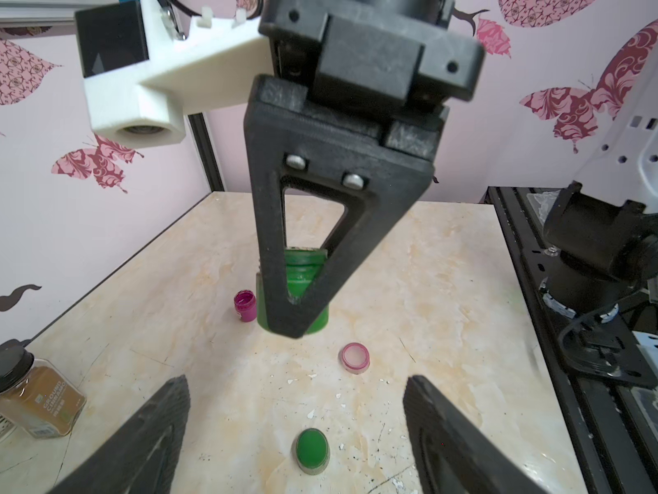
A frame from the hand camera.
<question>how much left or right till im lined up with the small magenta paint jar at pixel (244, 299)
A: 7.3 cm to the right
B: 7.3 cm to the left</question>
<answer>B</answer>
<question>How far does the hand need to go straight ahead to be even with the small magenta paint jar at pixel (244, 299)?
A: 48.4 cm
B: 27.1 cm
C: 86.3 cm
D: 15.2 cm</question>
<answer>B</answer>
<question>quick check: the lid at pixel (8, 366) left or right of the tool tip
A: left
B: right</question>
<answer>A</answer>
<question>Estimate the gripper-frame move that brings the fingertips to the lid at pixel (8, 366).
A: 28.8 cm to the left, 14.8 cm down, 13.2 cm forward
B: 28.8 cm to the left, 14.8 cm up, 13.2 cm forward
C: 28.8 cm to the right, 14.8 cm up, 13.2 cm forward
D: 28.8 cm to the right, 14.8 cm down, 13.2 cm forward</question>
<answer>A</answer>
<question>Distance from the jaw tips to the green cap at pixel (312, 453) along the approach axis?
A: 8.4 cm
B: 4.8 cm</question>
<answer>A</answer>
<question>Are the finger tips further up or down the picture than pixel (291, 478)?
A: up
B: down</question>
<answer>A</answer>
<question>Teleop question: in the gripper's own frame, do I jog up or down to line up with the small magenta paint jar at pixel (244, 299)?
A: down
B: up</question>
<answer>A</answer>
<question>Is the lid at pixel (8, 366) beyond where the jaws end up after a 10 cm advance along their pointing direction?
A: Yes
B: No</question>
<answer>A</answer>
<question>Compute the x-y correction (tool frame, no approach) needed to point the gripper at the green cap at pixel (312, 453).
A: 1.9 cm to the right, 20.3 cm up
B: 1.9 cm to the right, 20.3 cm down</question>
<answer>B</answer>
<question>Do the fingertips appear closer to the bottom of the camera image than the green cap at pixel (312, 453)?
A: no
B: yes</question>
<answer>A</answer>
